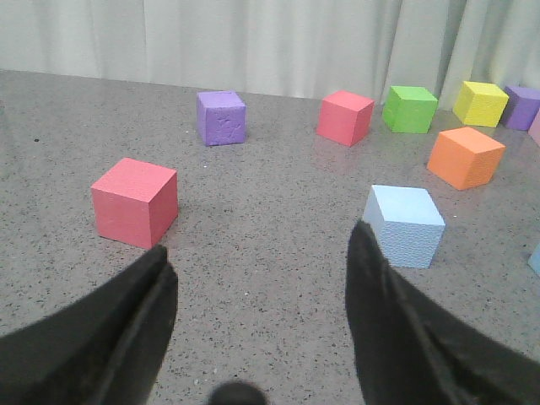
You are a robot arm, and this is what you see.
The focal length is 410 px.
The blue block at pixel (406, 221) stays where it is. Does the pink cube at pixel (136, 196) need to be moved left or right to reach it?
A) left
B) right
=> B
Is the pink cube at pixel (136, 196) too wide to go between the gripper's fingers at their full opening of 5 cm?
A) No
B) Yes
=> B
